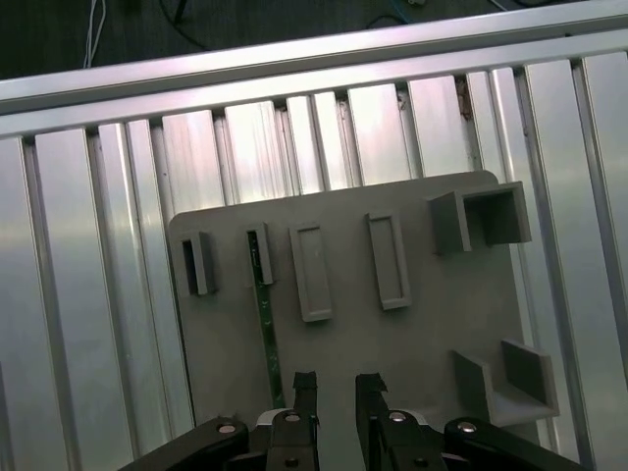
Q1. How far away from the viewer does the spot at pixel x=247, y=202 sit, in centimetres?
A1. 24 centimetres

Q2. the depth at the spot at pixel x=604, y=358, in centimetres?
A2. 25 centimetres

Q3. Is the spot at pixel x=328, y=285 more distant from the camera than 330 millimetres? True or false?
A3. false

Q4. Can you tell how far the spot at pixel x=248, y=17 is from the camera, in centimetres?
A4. 108 centimetres

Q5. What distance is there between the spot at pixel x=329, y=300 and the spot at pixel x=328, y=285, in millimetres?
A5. 9 millimetres

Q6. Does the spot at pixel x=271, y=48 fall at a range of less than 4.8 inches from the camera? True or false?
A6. false

